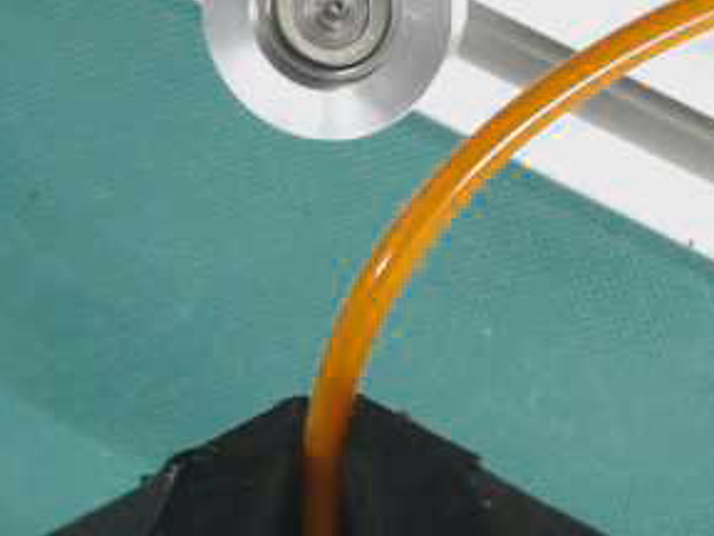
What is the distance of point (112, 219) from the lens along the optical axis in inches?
11.50

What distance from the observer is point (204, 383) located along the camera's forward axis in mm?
298

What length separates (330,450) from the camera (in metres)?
0.14

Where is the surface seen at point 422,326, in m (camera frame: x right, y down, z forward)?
(0.012, 0.010, 0.285)

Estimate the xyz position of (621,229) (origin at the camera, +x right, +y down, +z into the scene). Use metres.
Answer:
(0.044, -0.006, 0.272)

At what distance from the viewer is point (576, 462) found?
28.7 centimetres

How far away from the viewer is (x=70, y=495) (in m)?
0.31

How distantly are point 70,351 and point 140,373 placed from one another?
0.01m

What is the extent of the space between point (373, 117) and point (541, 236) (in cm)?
7.4

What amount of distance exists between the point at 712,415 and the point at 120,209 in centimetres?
11.1

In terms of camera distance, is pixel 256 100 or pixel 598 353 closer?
pixel 256 100

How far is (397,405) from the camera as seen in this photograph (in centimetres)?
29.1

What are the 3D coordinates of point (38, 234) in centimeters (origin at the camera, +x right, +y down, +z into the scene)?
(-5.9, -0.6, 29.6)

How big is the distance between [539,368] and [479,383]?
11 millimetres

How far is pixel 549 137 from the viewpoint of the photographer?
0.25 metres

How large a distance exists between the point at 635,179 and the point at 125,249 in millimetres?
97

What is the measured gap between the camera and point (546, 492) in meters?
0.29

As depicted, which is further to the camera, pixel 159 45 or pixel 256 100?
pixel 159 45

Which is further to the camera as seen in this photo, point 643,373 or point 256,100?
point 643,373

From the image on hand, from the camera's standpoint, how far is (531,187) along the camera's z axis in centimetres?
27.4

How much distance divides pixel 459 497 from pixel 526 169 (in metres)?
0.17
